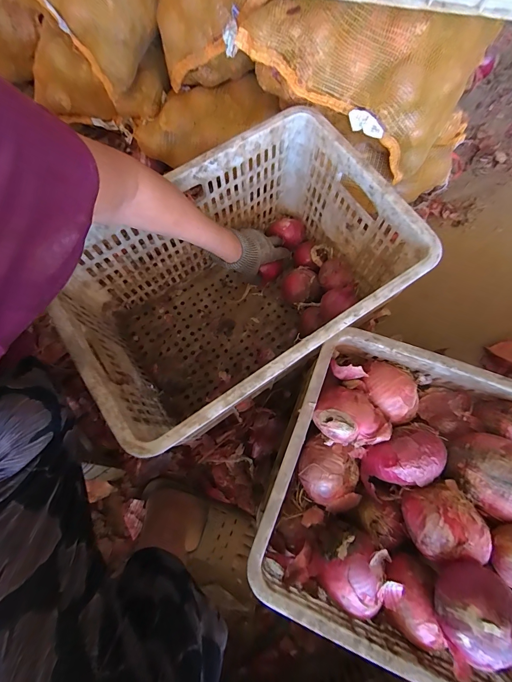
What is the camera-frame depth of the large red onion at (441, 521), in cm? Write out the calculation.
Edge pixels: (405, 525), (488, 525)
True size parallel to the image plane ≈ 10.5 cm
Apparent size = 488 - 405 = 83 px
Focal length ≈ 320 px
Distance = focal length · true size / apparent size = 320 · 10.5 / 83 = 40.5 cm
